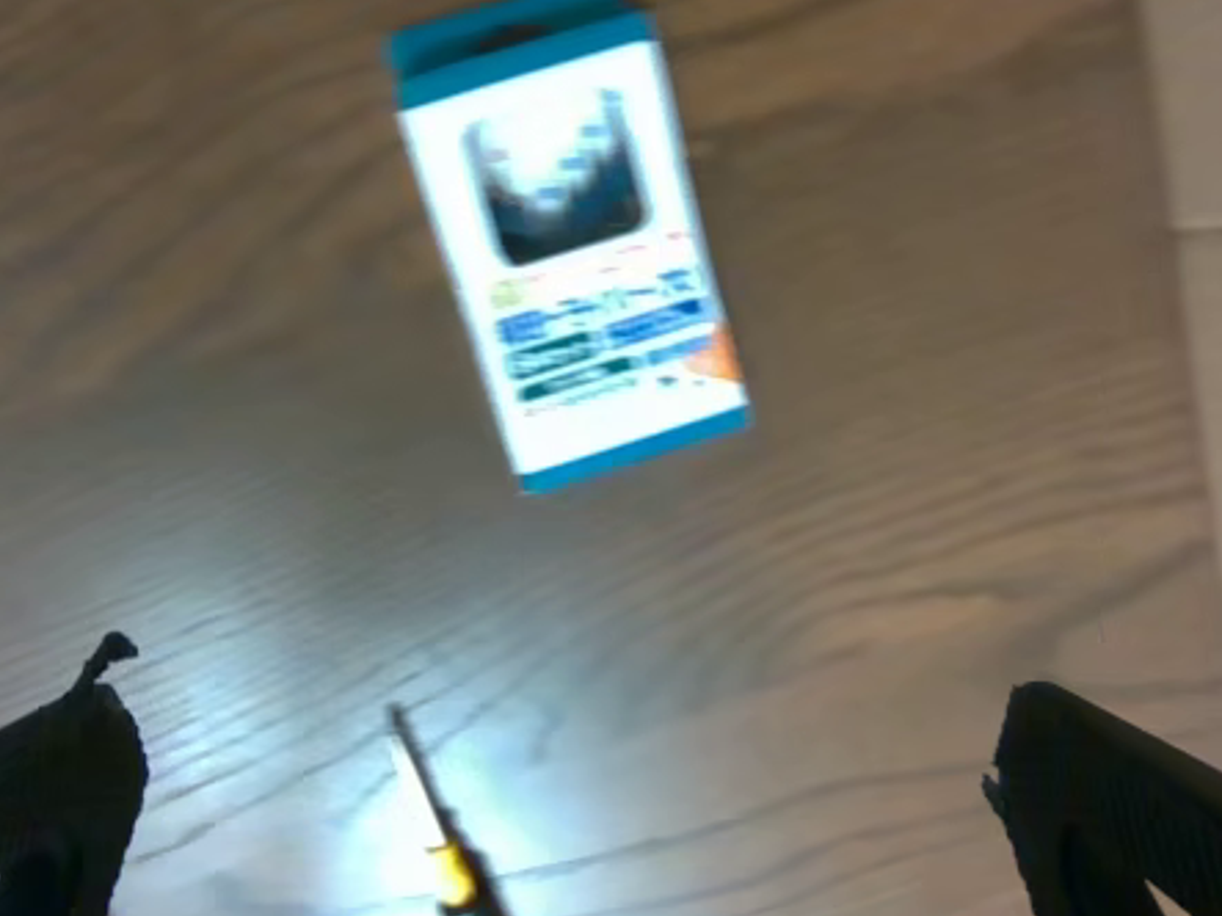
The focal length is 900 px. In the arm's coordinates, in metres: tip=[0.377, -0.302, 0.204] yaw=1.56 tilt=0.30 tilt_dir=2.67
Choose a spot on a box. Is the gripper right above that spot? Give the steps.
Box: pixel (533, 92)
Spot straight below the gripper: (475, 434)
Offset right in the image ≈ 0.017 m
Offset up in the image ≈ 0.106 m
Image right, in the arm's axes = (cos(yaw), sin(yaw)) = (cos(1.56), sin(1.56)) = (0.011, 1.000)
Image up, in the arm's axes = (-sin(yaw), cos(yaw)) = (-1.000, 0.011)
Move = offset right × image right + offset up × image up = 0.017 × (0.011, 1.000) + 0.106 × (-1.000, 0.011) = (-0.106, 0.018) m
New position = tip + move = (0.377, -0.302) + (-0.106, 0.018) = (0.271, -0.284) m
Length of the move = √((-0.106)² + 0.018²) = 0.108 m
Lined up (within 0.02 m)? 0.108 ≥ 0.02, so no
